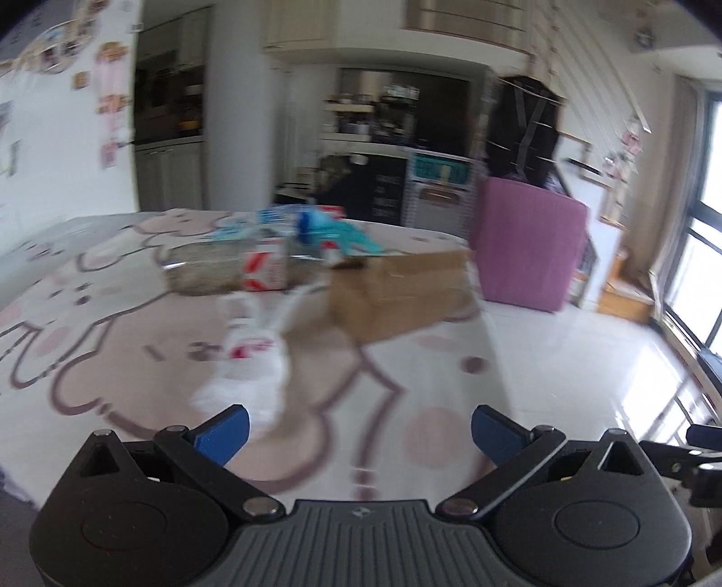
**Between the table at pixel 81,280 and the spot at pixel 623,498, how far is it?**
64.5 cm

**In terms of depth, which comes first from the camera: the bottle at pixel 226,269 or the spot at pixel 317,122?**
the bottle at pixel 226,269

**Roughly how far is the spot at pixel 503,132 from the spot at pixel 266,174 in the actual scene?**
160.1 cm

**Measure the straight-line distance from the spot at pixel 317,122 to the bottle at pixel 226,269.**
230.8 cm

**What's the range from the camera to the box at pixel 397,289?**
31.2 cm

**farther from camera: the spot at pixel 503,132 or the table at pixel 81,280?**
the spot at pixel 503,132

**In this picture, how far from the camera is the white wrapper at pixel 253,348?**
25.5 cm

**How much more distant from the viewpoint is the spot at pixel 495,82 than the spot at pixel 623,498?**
139.0 cm

